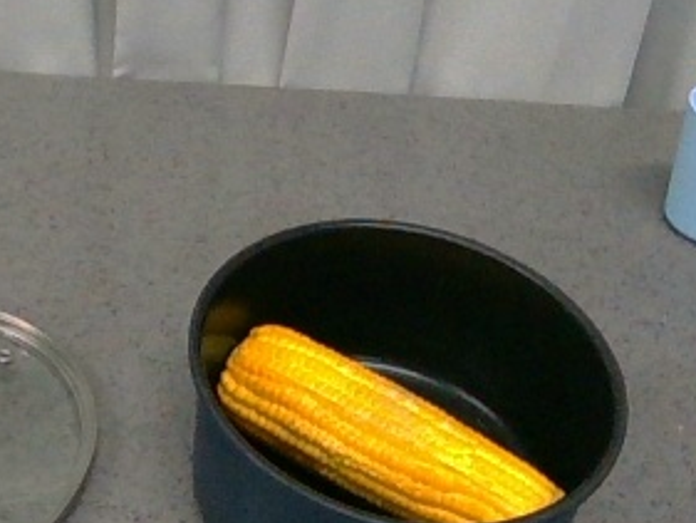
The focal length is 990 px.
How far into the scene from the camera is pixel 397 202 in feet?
2.086

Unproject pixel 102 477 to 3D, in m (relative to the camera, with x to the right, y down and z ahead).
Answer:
(-0.107, 0.094, 0.427)

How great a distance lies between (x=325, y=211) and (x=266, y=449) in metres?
0.216

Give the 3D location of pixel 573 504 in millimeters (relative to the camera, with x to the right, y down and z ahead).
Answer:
(74, 81, 352)

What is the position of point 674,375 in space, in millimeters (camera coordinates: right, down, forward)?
(167, 58, 545)

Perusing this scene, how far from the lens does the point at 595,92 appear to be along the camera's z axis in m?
0.778

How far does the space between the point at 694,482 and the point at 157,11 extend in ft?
1.460

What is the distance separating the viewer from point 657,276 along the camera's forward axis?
24.20 inches

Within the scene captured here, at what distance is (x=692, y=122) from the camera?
621 millimetres

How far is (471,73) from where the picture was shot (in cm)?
74.9

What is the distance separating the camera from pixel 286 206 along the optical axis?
0.612m

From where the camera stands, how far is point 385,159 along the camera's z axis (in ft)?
2.203

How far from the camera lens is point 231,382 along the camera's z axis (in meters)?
0.410

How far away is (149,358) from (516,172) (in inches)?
12.04

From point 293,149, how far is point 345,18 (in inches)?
4.26

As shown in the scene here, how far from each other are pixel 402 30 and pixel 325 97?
7.3 centimetres

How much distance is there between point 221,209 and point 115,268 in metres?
0.087

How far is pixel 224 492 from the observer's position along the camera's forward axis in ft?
1.224
